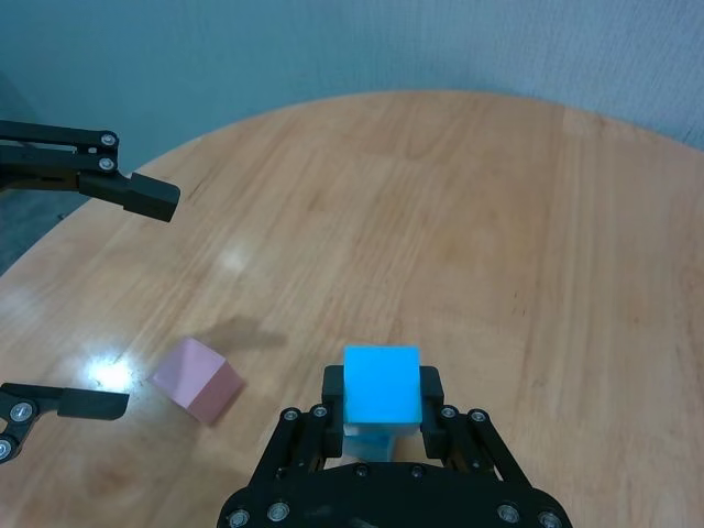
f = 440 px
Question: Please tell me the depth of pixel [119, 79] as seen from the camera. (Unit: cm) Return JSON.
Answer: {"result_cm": 83.2}

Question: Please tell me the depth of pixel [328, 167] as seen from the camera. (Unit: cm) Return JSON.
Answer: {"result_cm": 35.9}

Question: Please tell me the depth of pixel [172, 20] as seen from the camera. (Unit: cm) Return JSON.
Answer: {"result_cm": 61.5}

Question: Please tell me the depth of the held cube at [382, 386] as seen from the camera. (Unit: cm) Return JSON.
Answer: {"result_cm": 15.2}

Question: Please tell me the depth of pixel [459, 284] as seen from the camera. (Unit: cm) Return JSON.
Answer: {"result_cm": 27.4}

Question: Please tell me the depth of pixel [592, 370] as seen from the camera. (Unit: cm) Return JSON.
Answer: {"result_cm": 23.2}

